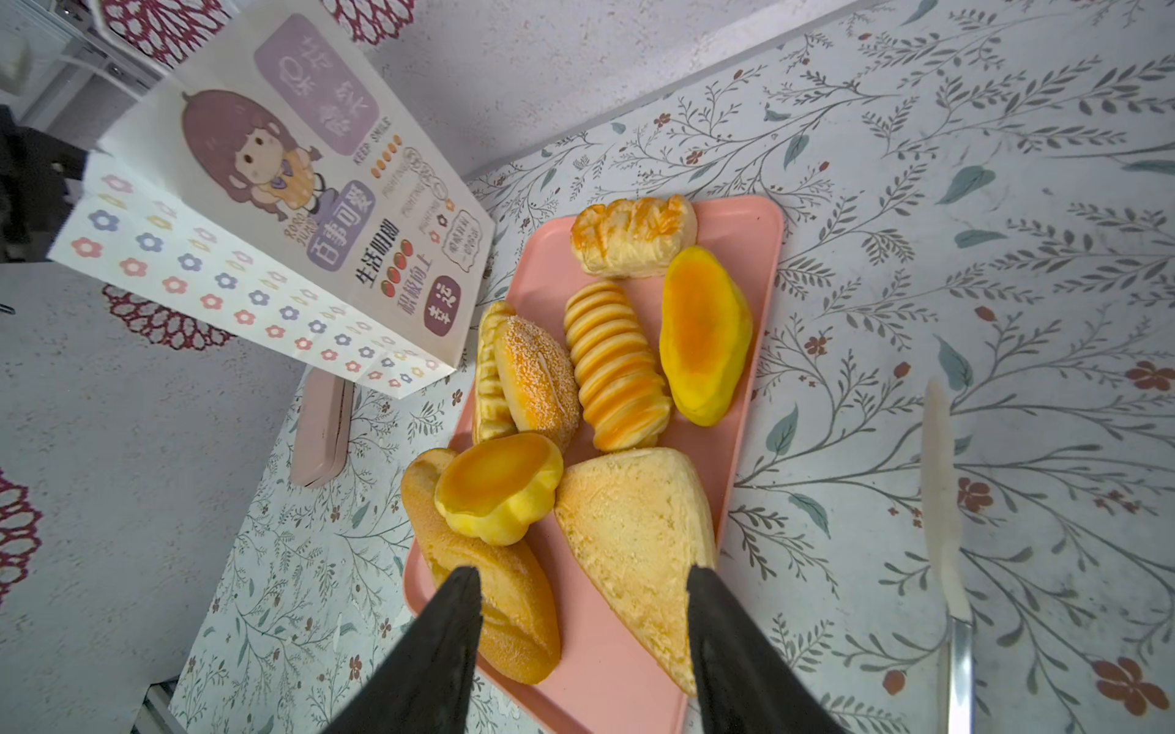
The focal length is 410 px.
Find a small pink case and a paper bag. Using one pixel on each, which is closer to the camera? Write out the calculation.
Small pink case: pixel (324, 419), depth ≈ 52.0 cm
Paper bag: pixel (275, 205), depth ≈ 29.6 cm
Comparison: 29.6 < 52.0
Closer to the camera: paper bag
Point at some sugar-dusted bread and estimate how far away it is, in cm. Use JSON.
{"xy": [630, 506], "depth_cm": 25.0}
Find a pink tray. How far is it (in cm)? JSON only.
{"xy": [606, 692], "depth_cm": 26.1}
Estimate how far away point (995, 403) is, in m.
0.22
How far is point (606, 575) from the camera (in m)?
0.24
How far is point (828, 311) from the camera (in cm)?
27.7
